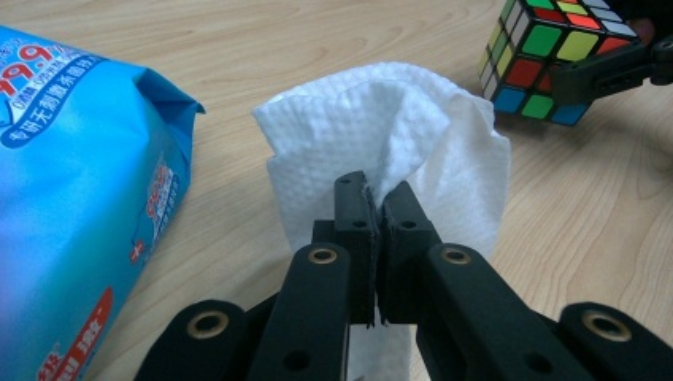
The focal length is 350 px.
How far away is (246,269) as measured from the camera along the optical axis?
13.7cm

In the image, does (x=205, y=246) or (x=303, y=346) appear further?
(x=205, y=246)

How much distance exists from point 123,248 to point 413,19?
320 mm

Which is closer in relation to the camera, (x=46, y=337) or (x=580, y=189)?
(x=46, y=337)

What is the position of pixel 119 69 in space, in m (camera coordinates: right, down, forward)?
(-0.064, -0.036, 0.101)

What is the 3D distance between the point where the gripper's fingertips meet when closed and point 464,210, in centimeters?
3.4

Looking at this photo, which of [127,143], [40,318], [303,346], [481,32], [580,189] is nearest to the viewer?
[303,346]

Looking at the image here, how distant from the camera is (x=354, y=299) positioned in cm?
8.0

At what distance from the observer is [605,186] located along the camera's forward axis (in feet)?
0.707

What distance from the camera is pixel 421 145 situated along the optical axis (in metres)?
0.094

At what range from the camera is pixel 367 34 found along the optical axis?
289 millimetres

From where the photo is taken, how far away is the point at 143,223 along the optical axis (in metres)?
0.107

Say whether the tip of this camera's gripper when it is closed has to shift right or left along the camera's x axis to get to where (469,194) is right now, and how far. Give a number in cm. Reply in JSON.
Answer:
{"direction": "right", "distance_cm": 3.5}

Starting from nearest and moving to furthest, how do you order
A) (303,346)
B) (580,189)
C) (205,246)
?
(303,346) < (205,246) < (580,189)

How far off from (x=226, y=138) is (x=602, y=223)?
0.702 feet

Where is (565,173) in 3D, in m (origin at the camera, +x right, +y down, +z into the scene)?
(0.145, -0.011, 0.217)

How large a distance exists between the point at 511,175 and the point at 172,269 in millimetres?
187

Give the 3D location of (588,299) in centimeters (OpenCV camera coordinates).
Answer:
(11.7, 5.0, 15.8)

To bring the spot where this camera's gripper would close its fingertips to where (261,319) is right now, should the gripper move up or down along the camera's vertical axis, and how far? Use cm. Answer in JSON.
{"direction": "down", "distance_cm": 1.7}

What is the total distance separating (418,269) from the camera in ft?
0.254

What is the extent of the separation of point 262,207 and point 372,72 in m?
0.079

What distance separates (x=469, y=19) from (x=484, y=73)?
0.167m

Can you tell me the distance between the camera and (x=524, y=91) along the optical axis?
0.651 ft

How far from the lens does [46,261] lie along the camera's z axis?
74 millimetres

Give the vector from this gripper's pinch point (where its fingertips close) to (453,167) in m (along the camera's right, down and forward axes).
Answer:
(0.027, -0.015, -0.005)

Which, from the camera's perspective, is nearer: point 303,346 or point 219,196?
point 303,346

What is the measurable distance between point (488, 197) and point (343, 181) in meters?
0.054
